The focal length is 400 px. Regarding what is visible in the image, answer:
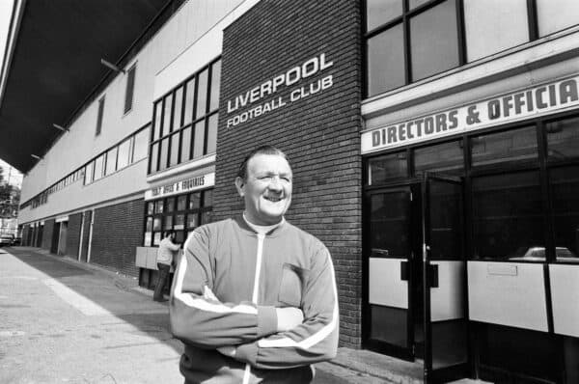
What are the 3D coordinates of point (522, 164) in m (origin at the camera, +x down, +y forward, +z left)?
(-0.30, 4.30, -2.50)

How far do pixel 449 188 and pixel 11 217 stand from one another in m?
71.9

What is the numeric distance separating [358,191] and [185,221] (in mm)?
6176

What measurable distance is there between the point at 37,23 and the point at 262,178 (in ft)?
72.9

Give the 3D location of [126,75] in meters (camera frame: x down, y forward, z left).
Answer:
(-5.00, 17.23, 7.00)

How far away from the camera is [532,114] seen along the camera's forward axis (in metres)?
4.20

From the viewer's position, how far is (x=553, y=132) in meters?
4.10

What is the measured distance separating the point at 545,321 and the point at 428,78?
10.1 ft

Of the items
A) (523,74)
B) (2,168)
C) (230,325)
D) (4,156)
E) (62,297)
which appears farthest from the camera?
(2,168)

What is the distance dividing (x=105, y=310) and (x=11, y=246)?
39.9 metres

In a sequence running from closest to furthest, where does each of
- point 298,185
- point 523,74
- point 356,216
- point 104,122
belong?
point 523,74 < point 356,216 < point 298,185 < point 104,122

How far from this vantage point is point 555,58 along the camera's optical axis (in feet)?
13.3

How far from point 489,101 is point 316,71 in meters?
2.90

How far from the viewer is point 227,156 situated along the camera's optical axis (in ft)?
28.9

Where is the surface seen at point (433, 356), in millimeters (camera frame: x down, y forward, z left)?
(1722, 4191, -1510)

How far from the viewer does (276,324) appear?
4.73 ft

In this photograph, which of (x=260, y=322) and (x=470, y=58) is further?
(x=470, y=58)

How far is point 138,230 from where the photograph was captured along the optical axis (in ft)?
44.2

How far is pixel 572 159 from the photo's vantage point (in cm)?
391

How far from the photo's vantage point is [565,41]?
13.0ft

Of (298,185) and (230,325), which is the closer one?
(230,325)

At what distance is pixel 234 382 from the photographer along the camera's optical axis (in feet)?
4.67
